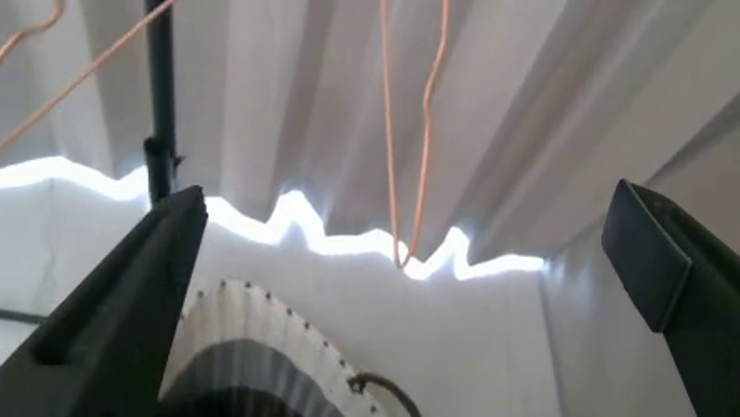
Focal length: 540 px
**Question:** When you look at this picture and think about how far things are from the camera, which would you say is nearer, the spot at pixel (82, 19) or the spot at pixel (324, 145)?
**Answer:** spot at pixel (82, 19)

**Question:** What is the depth value of the spot at pixel (452, 314)? (Unit: centimetres)
**Answer:** 135.5

**Question:** Which is nearer in depth, the spot at pixel (262, 252) or the spot at pixel (459, 150)?
**Answer:** spot at pixel (459, 150)

**Question:** Looking at this photo, what's the depth of the spot at pixel (339, 9)? (Unit: centimetres)
**Answer:** 90.7

